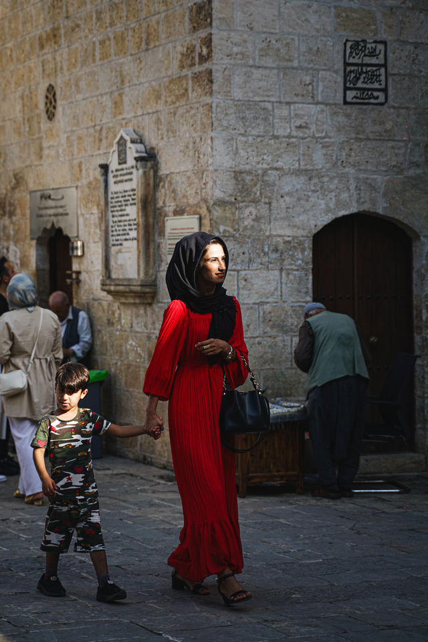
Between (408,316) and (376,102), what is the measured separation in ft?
6.64

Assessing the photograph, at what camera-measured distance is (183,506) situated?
16.7 feet

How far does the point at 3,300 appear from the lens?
30.1ft

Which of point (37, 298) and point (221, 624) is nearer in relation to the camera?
point (221, 624)

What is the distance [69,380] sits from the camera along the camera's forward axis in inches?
196

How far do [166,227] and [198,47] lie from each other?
1625 mm

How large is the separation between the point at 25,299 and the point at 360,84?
3627 mm

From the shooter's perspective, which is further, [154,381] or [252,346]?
[252,346]

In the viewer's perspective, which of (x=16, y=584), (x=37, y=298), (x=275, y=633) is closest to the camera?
(x=275, y=633)

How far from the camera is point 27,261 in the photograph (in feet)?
39.4

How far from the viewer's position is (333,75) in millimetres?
8789

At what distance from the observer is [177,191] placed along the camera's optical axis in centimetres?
890

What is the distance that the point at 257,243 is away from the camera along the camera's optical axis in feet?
28.1

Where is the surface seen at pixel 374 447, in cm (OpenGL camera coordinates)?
(152, -119, -927)

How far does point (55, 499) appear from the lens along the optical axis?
4973mm

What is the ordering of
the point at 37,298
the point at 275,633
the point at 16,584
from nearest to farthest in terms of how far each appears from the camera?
the point at 275,633
the point at 16,584
the point at 37,298

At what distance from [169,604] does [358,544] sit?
1.78m

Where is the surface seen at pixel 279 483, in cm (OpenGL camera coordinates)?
(54, -134, -809)

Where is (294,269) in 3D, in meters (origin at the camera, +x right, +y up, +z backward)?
(0.72, 0.46, -8.73)

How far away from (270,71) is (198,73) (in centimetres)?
62

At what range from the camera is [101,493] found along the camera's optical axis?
26.7 feet

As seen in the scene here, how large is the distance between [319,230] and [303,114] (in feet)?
3.45
